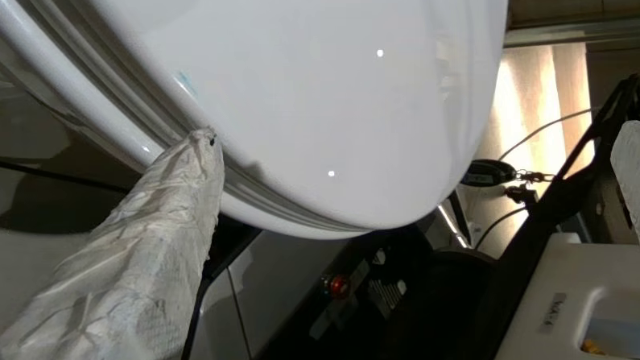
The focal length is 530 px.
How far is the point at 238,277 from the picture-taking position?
464mm

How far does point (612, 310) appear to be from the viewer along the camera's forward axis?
1.209ft

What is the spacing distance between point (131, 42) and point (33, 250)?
0.49 meters

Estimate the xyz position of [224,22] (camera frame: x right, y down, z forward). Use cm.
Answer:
(-3.5, -5.8, 19.5)

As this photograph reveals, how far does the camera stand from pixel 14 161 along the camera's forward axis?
0.56m

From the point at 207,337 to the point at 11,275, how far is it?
0.25m

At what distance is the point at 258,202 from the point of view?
0.24 m

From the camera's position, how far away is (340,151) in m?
0.25

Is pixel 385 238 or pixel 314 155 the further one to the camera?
pixel 385 238

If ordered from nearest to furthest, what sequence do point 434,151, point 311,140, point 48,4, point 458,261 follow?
point 48,4 < point 311,140 < point 434,151 < point 458,261

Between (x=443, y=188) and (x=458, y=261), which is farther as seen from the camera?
(x=458, y=261)

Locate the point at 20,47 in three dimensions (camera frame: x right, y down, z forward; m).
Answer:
(-0.099, -0.044, 0.182)

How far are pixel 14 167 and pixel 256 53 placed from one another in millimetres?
440

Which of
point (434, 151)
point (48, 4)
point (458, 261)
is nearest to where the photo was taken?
point (48, 4)

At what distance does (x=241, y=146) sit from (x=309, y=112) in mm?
40

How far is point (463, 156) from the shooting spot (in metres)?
0.34

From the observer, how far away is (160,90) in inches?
7.22

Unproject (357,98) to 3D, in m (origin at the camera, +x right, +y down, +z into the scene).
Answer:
(0.018, -0.039, 0.254)

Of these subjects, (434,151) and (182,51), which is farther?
(434,151)

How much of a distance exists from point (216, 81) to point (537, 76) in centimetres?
139.6

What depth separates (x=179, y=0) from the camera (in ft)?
0.60

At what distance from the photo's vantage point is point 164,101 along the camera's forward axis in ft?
0.62

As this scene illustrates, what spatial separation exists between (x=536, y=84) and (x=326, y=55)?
1334mm
